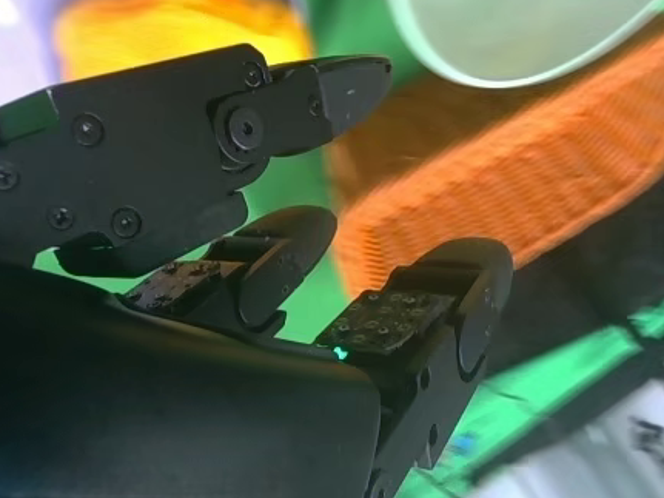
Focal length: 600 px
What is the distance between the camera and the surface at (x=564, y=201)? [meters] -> About 0.482 meters from the camera.
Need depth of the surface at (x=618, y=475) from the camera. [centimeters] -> Depth: 142.9 centimeters.
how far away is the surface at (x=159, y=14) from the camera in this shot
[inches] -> The surface at (x=159, y=14) sits about 9.2 inches away.
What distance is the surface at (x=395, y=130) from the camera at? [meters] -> It's roughly 0.350 meters from the lens.
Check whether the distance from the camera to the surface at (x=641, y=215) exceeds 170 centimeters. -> No
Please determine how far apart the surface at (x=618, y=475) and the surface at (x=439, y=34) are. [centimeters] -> I get 148.9 centimeters.
